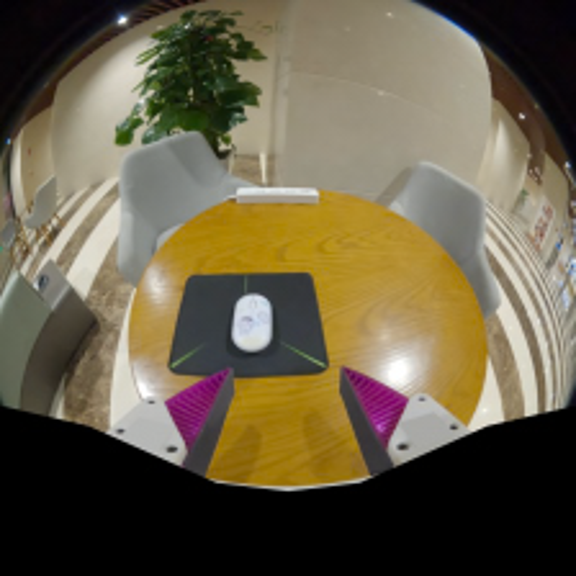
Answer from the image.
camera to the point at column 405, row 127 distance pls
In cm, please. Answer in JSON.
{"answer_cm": 82.2}
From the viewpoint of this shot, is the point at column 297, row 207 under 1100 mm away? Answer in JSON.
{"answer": true}
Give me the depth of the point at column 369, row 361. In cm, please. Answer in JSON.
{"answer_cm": 33.2}
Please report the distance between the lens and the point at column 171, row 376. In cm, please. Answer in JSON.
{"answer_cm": 28.9}
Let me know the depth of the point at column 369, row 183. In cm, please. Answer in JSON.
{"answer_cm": 109.5}
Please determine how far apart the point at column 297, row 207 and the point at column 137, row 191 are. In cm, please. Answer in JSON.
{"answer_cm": 80.5}
